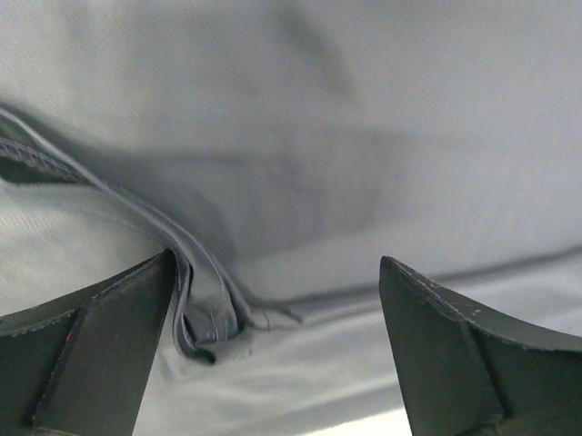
[INFO] the cloth at 364,136 / the surface at 38,72 distance (centimetres): 11.9
[INFO] spatial distance the surface at 249,421 to the surface at 415,142 (centimetres): 19.9
[INFO] Distance (the surface at 282,34, the surface at 98,49) (centimetres): 6.0
[INFO] viewer distance to the cloth at 364,136 (centimetres): 15.4
